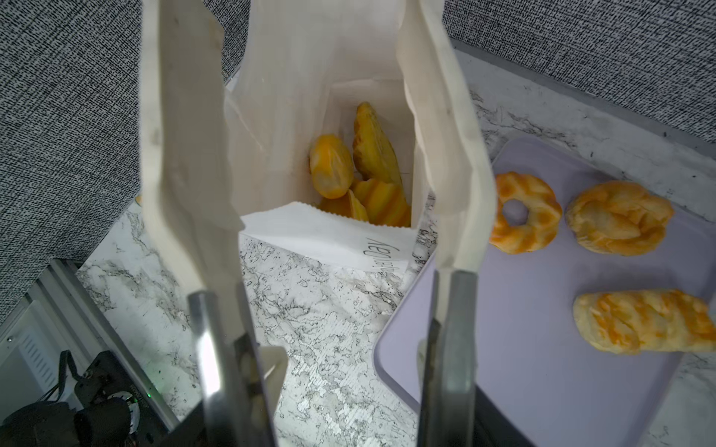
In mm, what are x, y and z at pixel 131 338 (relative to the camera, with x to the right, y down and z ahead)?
(-355, 191, 410)

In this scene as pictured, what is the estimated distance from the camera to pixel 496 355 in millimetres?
309

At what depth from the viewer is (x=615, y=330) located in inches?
10.34

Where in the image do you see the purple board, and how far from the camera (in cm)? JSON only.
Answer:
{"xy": [542, 348], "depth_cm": 30.2}

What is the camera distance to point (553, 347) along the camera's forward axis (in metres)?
0.300

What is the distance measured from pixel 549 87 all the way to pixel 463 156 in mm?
462

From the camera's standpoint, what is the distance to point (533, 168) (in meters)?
0.351

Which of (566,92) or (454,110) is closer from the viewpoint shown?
(454,110)

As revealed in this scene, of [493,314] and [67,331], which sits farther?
[67,331]

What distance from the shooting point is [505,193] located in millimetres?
333

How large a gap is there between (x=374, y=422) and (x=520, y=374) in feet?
0.613

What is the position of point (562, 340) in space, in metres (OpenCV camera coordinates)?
(0.259, 0.142, 0.301)

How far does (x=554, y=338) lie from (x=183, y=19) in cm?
42.2

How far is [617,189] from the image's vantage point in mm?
291

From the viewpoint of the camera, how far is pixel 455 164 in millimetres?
70

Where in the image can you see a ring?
[523,212]

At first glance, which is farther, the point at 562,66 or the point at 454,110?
the point at 562,66

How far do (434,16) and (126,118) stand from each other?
595 millimetres

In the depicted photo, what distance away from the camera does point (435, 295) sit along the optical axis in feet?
0.222
